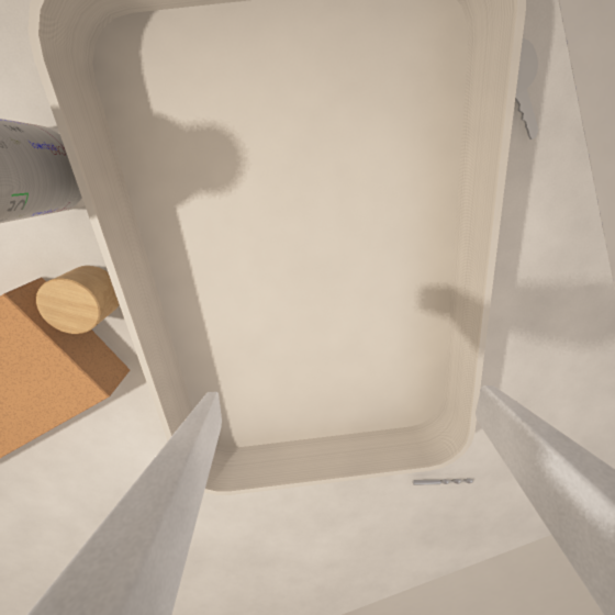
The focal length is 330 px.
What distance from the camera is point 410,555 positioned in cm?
36.8

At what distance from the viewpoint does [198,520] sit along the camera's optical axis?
32.8 centimetres

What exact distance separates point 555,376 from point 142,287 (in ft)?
1.087

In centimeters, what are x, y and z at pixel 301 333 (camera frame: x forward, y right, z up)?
(25.1, -0.5, -1.9)

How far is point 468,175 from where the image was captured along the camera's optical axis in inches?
8.00

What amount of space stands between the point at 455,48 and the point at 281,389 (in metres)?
0.250

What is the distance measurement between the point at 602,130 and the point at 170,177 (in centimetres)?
132.0

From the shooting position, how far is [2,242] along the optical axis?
0.217 metres

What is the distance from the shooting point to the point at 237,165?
20.5cm

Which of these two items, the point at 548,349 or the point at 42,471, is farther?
the point at 42,471

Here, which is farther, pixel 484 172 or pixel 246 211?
pixel 246 211

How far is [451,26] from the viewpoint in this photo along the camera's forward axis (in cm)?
18.4

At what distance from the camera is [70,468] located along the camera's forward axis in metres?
0.294

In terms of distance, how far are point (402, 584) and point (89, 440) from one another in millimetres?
377

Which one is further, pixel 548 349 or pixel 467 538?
pixel 467 538

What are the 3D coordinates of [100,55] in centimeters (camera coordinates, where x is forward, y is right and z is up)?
(18.0, -11.2, 13.6)

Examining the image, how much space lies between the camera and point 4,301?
0.198m

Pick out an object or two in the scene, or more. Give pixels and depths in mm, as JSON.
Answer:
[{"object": "key", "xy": [524, 84], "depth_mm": 196}, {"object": "cylinder", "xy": [77, 299], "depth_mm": 203}, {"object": "tray", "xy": [295, 214], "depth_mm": 218}]
